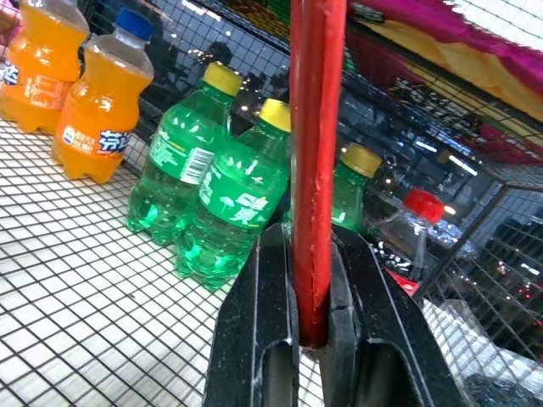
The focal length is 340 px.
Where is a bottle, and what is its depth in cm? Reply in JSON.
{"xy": [193, 131], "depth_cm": 26.9}
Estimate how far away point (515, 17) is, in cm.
9.8
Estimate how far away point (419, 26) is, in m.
0.116
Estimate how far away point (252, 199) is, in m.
0.247
